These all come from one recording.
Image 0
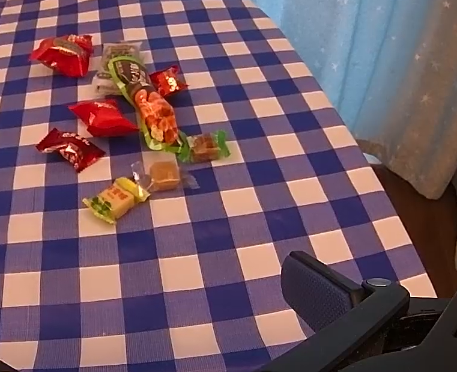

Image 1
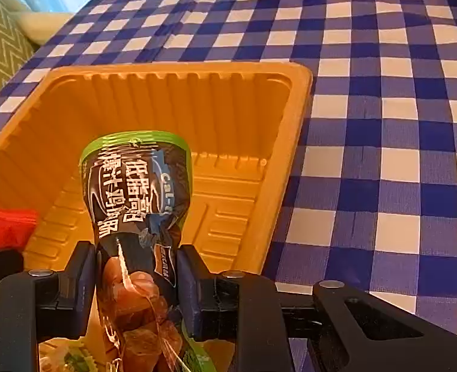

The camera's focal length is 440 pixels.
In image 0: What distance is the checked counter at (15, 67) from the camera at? It's about 45.8 centimetres away.
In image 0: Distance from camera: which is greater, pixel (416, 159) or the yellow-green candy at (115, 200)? Looks like pixel (416, 159).
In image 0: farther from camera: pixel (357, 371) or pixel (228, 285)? Pixel (228, 285).
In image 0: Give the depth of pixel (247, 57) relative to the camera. Roughly 49.7 centimetres.
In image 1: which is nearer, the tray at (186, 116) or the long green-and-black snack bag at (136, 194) Looks like the long green-and-black snack bag.
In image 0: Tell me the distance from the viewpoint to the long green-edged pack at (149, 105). Its depth is about 38.0 centimetres.
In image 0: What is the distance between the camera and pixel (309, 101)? 44.6 centimetres or so.
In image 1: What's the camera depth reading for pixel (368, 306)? It's roughly 8.6 centimetres from the lens.
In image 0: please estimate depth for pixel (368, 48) Its depth is about 108.7 centimetres.
